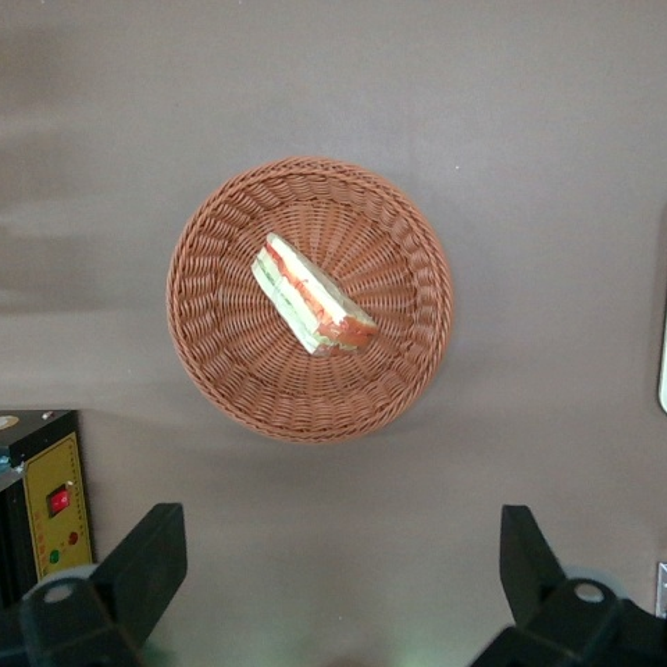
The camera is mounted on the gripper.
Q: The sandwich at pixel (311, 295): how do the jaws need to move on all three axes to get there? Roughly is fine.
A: 56mm to the left, 38mm up, 348mm forward
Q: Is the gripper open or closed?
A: It is open
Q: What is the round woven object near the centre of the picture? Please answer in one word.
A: Basket
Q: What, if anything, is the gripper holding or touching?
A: Nothing
